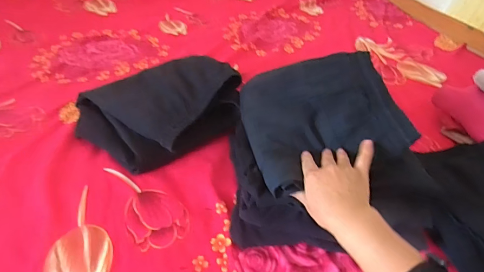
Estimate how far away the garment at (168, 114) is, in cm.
72.0
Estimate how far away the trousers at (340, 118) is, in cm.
57.5
